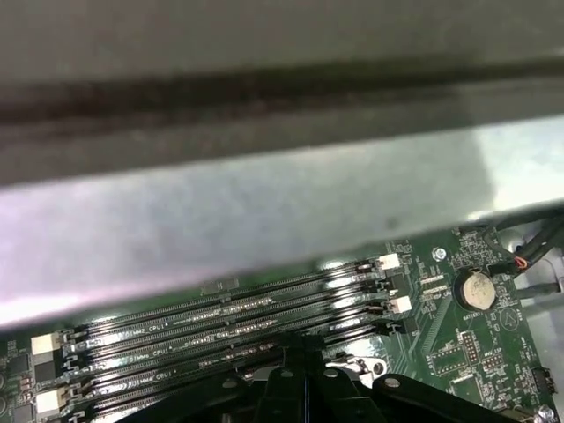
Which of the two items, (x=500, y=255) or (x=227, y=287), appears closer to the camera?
(x=227, y=287)

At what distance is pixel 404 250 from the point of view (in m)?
0.192

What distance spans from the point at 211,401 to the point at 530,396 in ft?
0.611

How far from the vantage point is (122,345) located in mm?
151

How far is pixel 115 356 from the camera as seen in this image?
0.490 feet

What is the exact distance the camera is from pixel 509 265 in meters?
0.189

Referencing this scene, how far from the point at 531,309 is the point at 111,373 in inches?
9.55

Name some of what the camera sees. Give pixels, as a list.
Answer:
- case (263, 203)

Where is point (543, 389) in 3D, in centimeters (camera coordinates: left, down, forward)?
(-14.4, 9.5, 18.9)

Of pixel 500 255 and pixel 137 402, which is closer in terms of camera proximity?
pixel 137 402

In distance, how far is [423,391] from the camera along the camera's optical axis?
0.105 metres

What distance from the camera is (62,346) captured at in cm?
13.6

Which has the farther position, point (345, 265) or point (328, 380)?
point (345, 265)

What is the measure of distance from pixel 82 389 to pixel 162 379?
3.1 cm

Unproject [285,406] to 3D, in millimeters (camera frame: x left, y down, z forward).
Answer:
(-1, 50, 92)

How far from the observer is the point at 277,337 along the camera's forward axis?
166 millimetres

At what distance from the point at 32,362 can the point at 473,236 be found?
0.224m

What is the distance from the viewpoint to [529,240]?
8.92 inches
